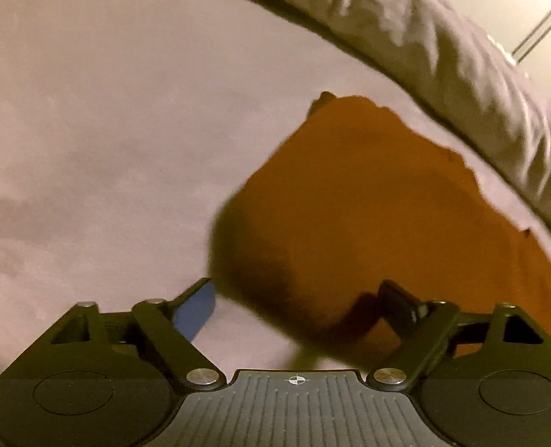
<question>Is the surface at x=44, y=203 nearer to the camera than the surface at x=119, y=141, or the other way round?</question>
<answer>surface at x=44, y=203</answer>
<question>Could you estimate how far the lilac bed sheet near x=95, y=110 is from the camera? Answer in centimeters. Just the number. If it isn't there, say 'none'.</question>
<answer>18.1</answer>
